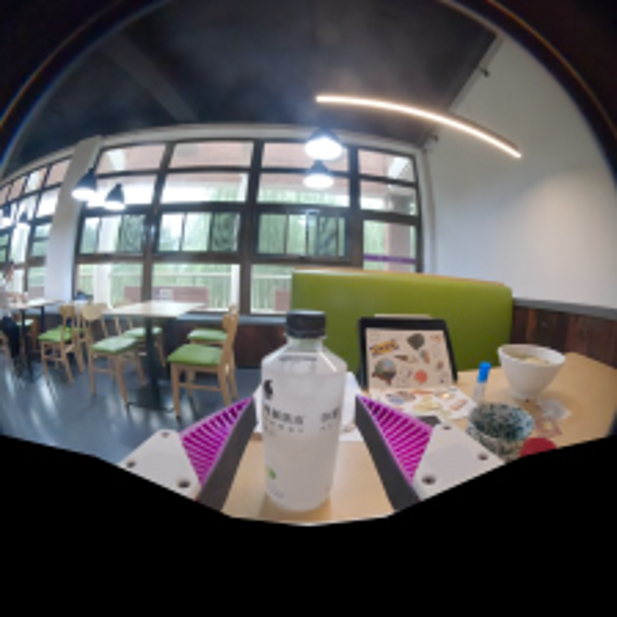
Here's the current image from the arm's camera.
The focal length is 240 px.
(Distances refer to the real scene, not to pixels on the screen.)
pixel (450, 169) → pixel (296, 466) length	3.07 meters
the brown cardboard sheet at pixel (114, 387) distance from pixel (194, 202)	no brown cardboard sheet in this image
tan table position in the image	(367, 488)
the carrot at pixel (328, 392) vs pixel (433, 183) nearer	not in this picture
